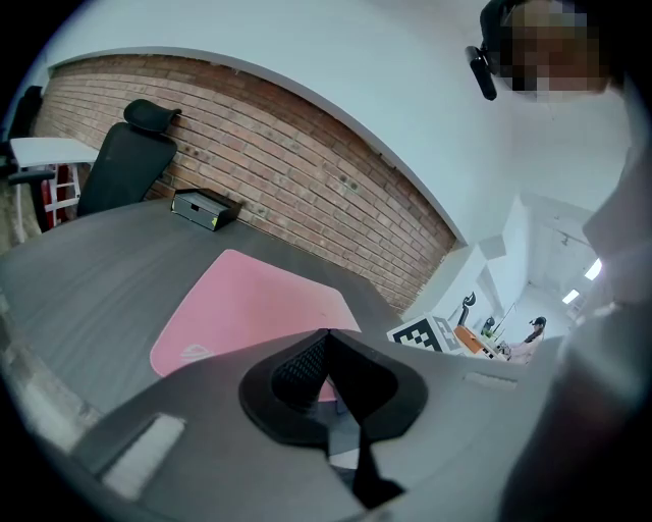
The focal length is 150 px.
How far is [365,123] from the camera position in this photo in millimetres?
547

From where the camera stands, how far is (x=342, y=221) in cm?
84.9

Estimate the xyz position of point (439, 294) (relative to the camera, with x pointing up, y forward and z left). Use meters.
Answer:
(-0.315, 1.122, -0.946)

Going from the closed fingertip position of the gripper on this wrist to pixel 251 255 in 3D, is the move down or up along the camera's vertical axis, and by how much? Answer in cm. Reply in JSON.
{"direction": "up", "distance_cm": 5.9}

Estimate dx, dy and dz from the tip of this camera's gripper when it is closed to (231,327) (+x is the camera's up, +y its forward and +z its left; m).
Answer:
(-0.072, 0.123, 0.179)

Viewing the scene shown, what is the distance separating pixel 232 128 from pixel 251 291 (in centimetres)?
77.1

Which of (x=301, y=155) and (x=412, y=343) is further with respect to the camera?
(x=301, y=155)

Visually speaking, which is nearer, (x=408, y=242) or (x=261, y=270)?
(x=261, y=270)

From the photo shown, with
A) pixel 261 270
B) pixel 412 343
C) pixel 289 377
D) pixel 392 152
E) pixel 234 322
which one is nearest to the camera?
pixel 289 377

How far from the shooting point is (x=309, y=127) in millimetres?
619

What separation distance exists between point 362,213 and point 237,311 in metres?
0.784

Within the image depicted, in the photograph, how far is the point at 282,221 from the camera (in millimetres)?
771

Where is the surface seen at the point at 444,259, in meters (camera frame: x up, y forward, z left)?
(-0.021, 1.195, -1.051)

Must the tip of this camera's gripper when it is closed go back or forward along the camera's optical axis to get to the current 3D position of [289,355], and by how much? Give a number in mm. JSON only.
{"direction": "back", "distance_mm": 41}

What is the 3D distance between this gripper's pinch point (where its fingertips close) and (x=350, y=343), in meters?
0.026

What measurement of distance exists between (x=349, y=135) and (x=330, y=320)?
0.859m

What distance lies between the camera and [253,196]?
2.257 ft

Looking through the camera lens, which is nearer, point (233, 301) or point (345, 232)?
point (233, 301)

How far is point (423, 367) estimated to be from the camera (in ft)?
0.177

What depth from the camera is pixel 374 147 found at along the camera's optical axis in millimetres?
720

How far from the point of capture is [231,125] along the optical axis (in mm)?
529

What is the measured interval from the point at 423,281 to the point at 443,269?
0.706ft

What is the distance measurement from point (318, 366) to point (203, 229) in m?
0.577

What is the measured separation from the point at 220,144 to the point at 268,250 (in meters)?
0.586

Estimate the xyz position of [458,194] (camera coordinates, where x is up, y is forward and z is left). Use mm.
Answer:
(421, 803, -874)

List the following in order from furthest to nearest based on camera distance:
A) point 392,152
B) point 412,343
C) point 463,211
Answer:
point 463,211, point 392,152, point 412,343

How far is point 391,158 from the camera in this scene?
68.6 cm
